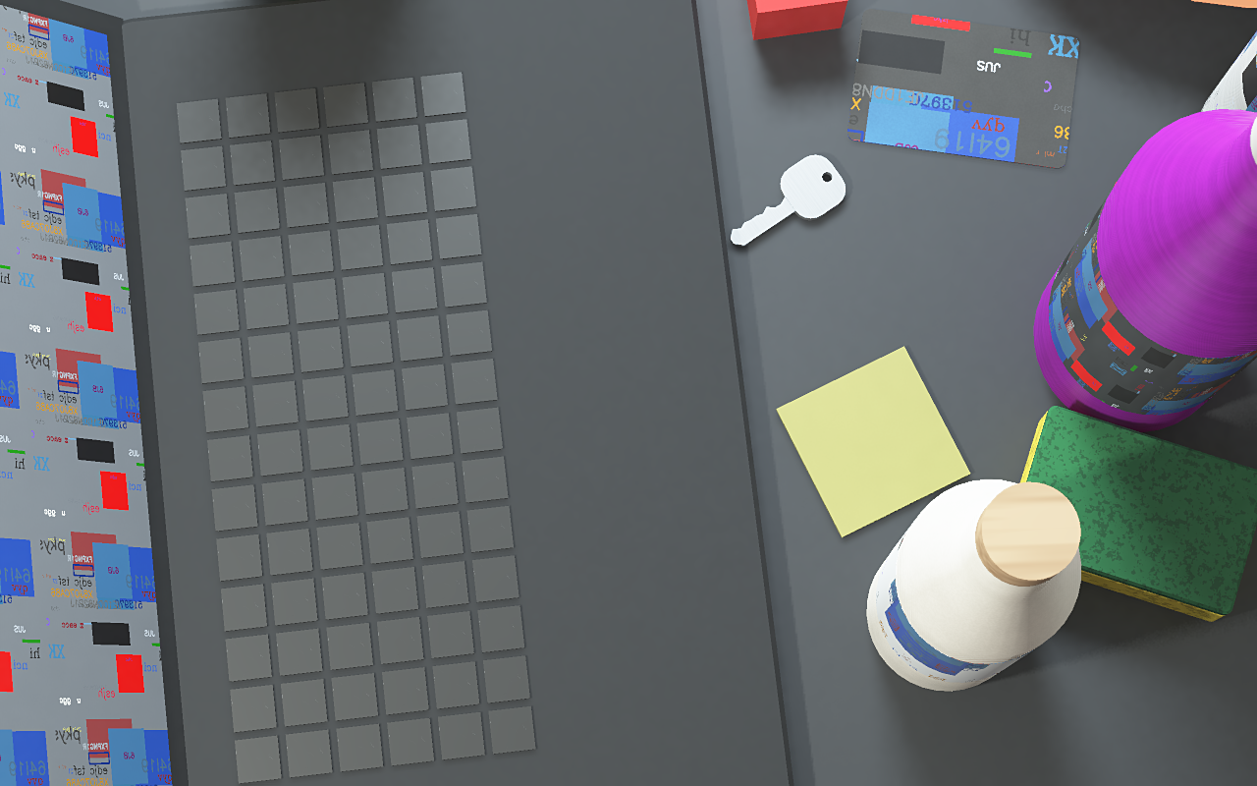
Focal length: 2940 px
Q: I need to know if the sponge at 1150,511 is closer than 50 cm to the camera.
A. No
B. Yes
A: A
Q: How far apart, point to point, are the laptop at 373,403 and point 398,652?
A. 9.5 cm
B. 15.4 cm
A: A
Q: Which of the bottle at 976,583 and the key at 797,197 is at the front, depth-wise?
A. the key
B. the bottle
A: B
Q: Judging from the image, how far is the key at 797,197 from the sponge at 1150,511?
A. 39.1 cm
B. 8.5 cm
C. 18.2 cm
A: C
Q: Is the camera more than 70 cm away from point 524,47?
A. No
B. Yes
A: B
